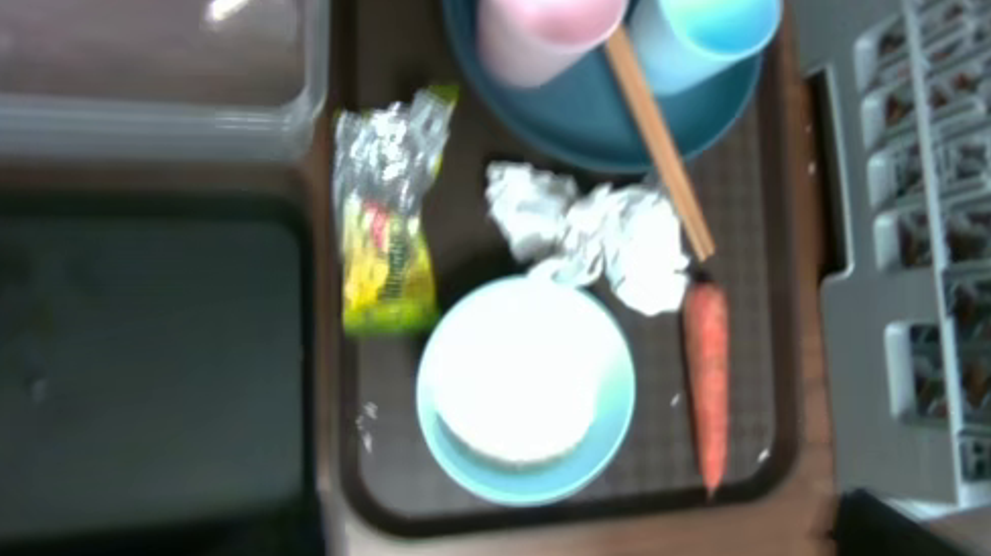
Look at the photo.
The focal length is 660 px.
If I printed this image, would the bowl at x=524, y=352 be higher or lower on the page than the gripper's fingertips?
higher

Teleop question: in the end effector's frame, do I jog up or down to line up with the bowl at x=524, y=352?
down

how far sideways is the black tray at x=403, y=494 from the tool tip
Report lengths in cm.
9.9cm to the left

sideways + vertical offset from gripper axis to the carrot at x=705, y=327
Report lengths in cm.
8.0cm to the right / 13.2cm down

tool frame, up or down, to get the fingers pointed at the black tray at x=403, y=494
down

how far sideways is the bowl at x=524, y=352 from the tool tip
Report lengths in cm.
3.1cm to the left

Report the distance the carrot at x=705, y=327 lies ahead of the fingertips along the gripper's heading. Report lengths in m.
around 0.292m

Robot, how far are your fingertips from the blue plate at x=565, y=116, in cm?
around 35.7cm

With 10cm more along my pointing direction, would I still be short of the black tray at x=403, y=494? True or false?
true

